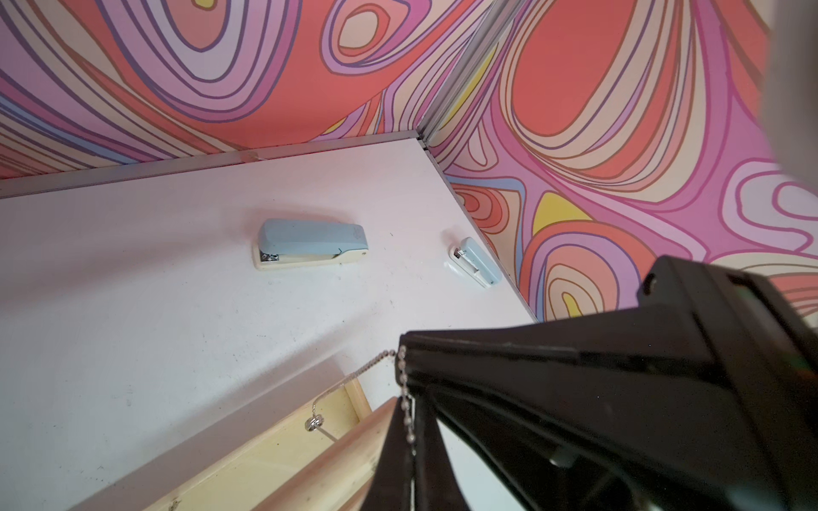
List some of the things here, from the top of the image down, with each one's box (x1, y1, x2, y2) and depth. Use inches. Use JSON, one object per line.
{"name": "blue stapler", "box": [253, 219, 368, 270], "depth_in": 13.4}
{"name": "blue stapler", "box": [449, 237, 501, 287], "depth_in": 20.8}

